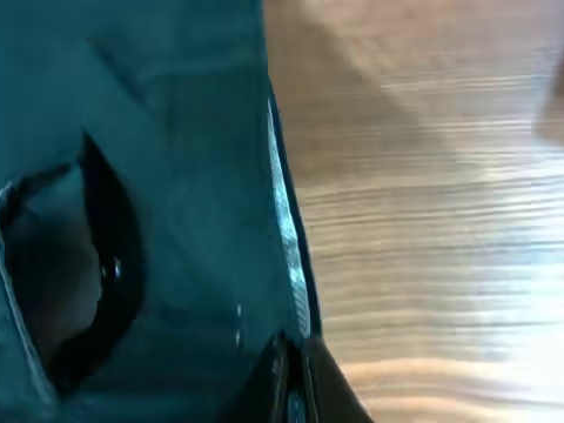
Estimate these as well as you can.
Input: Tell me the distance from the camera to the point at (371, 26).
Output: From where the picture was taken, the point at (371, 26) is about 184 mm away.
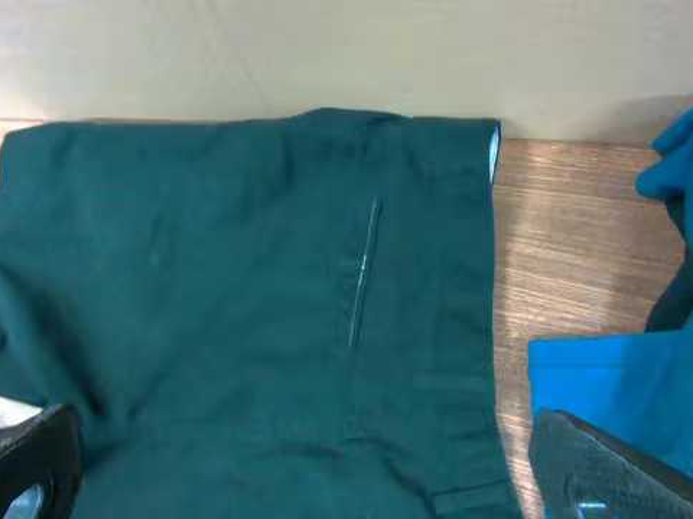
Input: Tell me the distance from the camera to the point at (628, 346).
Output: From where the picture was taken, the point at (628, 346) is about 306 mm away.
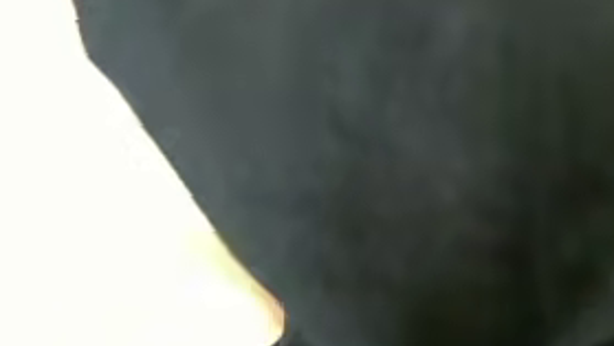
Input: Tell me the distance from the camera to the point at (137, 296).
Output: From where the picture was taken, the point at (137, 296) is about 229 mm away.
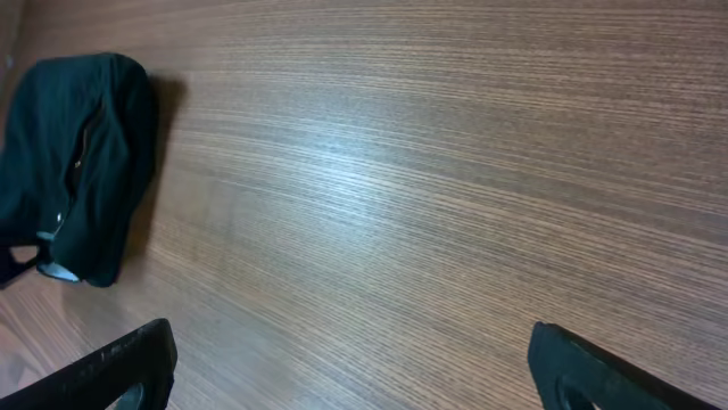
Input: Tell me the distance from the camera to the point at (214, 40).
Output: From where the picture was taken, the point at (214, 40) is about 391 mm away.
